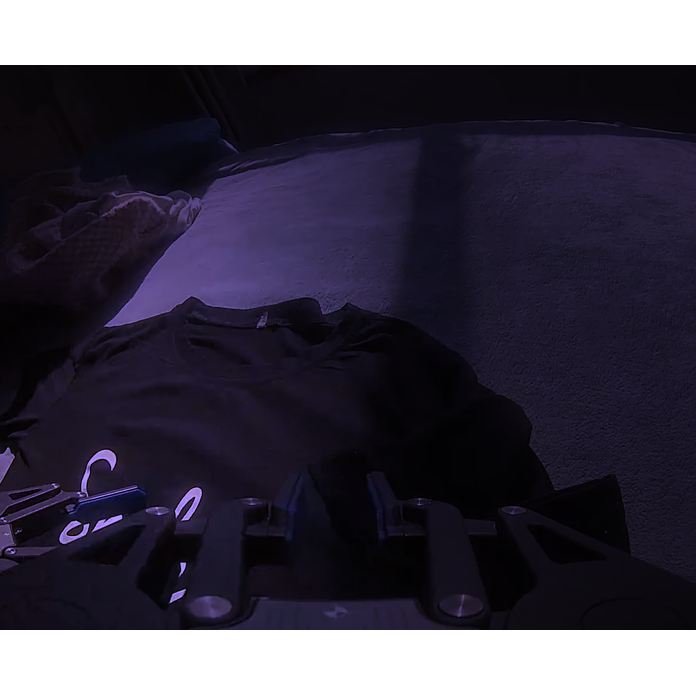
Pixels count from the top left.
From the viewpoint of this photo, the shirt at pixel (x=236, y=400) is 0.31 m away.
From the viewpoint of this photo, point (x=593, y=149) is 0.48 m away.
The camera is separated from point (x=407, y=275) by 0.37 m.
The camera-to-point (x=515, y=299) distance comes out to 0.31 m.
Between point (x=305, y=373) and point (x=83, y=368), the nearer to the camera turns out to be point (x=305, y=373).
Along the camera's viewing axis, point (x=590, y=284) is 0.30 m out.
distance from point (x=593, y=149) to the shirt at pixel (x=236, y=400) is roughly 0.55 m
